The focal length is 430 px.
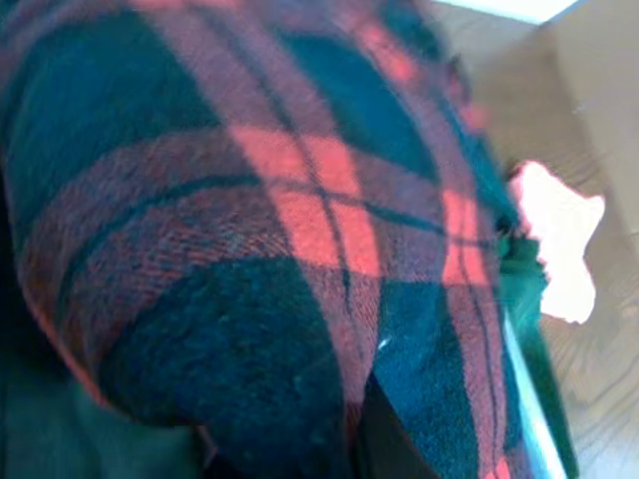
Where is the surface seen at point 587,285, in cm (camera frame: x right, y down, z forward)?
(34.2, 5.8, 55.9)

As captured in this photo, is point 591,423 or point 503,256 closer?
point 503,256

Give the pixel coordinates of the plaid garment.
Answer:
(250,240)

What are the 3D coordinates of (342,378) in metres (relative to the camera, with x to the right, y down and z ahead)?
(0.004, 0.023, 0.071)

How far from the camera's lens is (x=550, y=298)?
20.28 inches

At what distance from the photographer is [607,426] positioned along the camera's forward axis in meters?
0.556

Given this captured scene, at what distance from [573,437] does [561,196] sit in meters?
0.292

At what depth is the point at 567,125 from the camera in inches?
29.81

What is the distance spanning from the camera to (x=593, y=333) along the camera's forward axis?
0.599 m

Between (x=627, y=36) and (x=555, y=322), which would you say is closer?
(x=555, y=322)

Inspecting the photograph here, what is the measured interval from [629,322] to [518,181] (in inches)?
13.65

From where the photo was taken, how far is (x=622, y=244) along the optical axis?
0.756 meters

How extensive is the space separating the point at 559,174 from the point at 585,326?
236mm

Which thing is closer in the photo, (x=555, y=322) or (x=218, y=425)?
(x=218, y=425)

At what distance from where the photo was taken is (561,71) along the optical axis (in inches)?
31.57

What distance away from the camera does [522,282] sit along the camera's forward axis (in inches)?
15.76

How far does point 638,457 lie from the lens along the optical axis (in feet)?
1.923

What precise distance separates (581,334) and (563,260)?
0.119 meters
